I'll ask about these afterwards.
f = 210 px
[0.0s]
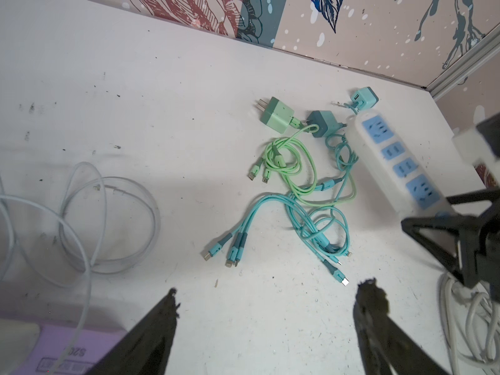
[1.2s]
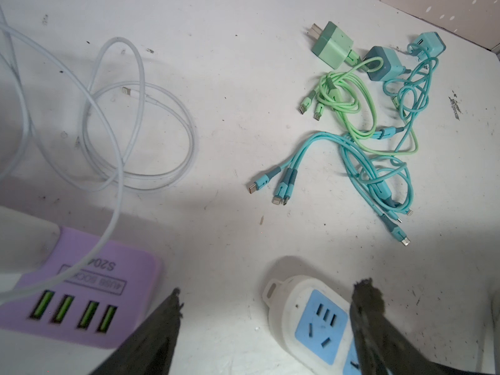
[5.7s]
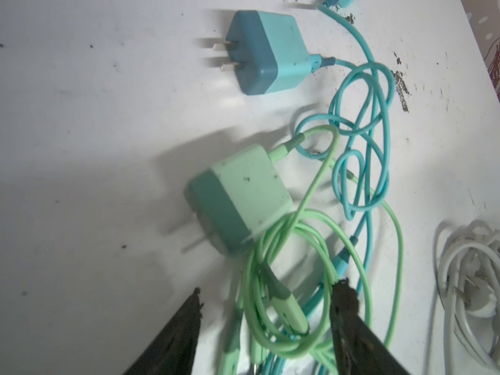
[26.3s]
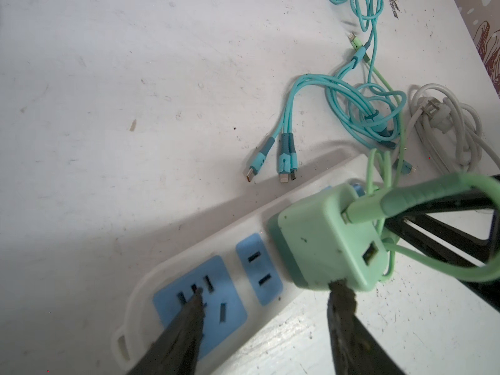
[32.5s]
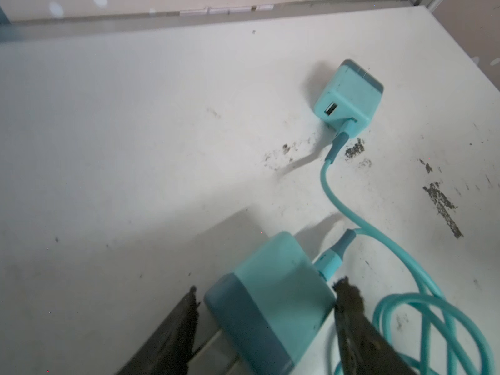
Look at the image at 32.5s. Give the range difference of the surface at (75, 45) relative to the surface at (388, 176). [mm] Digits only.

-32

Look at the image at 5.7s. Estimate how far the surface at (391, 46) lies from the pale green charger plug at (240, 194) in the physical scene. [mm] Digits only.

257

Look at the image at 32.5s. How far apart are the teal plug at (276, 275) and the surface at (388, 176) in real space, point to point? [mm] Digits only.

134

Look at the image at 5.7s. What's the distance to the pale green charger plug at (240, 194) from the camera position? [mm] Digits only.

102

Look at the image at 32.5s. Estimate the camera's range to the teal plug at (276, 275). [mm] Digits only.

90

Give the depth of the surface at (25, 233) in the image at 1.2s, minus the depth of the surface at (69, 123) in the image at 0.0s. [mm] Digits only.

-158

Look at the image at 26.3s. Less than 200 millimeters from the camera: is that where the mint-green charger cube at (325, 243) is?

yes

